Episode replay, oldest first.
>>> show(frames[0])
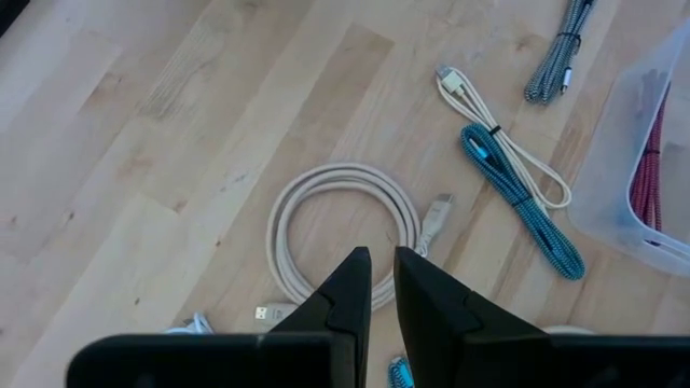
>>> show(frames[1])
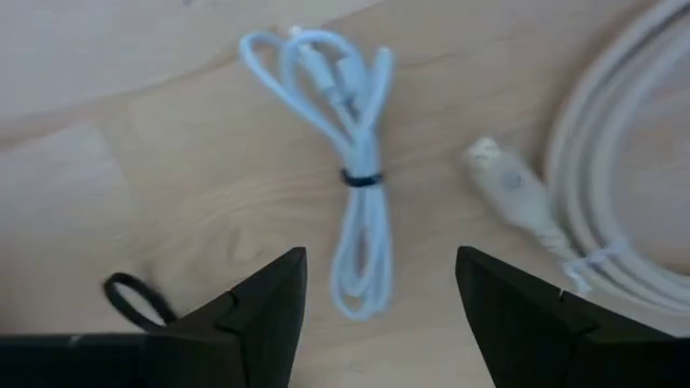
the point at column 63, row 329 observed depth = 200 millimeters
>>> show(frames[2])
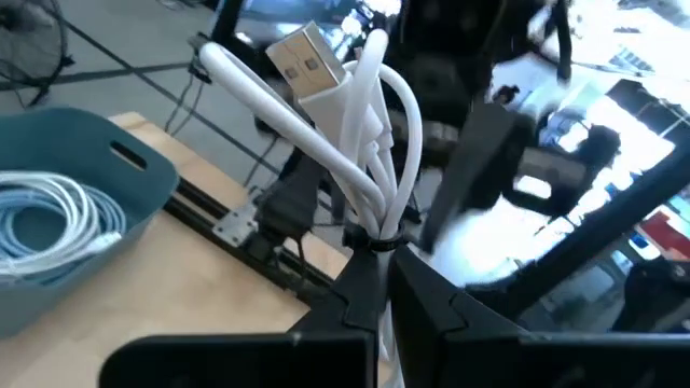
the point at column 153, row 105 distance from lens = 2278 millimeters
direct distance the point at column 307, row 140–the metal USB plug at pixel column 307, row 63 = 22 millimeters
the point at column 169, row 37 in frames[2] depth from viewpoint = 3184 millimeters
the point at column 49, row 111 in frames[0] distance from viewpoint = 333 millimeters
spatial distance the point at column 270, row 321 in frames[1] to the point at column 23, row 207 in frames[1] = 187 millimeters
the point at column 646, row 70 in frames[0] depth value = 327 millimeters
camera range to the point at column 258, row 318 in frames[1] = 66 millimeters
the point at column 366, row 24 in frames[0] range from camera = 354 millimeters
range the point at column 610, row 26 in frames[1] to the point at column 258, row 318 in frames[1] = 148 millimeters
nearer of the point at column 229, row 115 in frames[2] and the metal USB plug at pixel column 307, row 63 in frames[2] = the metal USB plug at pixel column 307, row 63 in frames[2]
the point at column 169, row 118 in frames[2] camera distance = 2267 millimeters
